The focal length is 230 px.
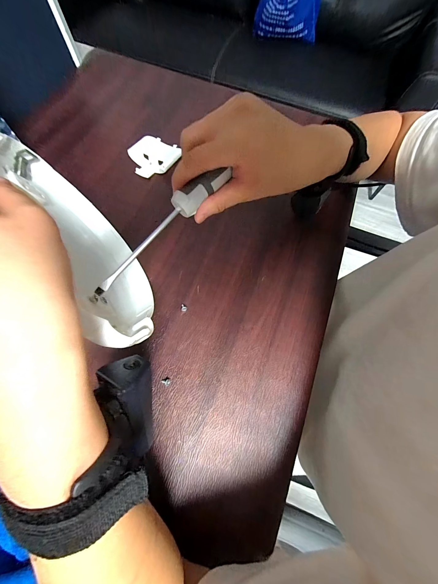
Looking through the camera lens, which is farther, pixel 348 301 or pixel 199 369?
pixel 348 301

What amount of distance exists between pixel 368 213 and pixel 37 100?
0.70 metres

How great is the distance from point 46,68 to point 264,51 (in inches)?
44.87

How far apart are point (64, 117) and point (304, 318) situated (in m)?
0.54

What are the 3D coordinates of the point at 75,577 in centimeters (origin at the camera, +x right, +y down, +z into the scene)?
(-7.4, 14.8, 12.1)

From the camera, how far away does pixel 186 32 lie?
1079 mm

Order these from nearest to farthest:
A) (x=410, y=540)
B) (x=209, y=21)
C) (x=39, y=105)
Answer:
(x=410, y=540) < (x=39, y=105) < (x=209, y=21)

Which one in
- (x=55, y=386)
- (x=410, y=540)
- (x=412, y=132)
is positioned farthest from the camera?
(x=412, y=132)

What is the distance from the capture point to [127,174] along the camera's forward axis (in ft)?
1.26

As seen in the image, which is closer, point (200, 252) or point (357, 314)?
point (357, 314)

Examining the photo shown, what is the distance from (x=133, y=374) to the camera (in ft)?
0.54

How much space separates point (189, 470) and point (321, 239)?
33.3 centimetres

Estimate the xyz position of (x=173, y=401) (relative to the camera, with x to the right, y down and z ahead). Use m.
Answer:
(-0.052, 0.125, 0.267)

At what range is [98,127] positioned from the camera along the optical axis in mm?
428

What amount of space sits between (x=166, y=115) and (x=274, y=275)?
34.9 cm

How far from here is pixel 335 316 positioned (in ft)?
1.14

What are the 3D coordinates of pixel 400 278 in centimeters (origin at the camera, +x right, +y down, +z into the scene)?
(18.3, -1.4, 23.5)

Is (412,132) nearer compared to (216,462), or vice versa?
(216,462)

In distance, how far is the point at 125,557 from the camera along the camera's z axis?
0.428ft

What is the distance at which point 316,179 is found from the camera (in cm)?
22.0

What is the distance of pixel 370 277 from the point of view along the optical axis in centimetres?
28.6

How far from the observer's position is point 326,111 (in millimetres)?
1123

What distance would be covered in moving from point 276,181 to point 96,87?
48.4cm
